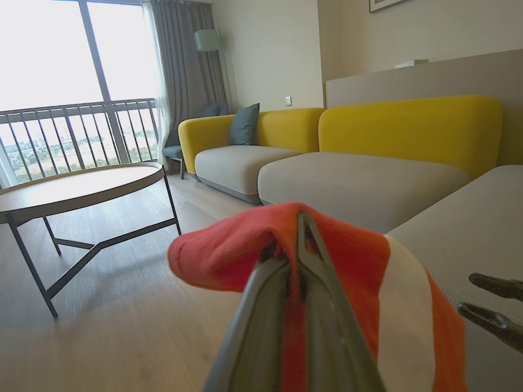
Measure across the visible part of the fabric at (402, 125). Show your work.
True size ≈ 109.4 cm
Edge pixels: (323, 113), (499, 141)
Apparent size = √((499 - 323)² + (141 - 113)²) = 178 px
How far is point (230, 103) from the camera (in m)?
3.590
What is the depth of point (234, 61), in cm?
326.8
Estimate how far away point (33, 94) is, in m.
2.518
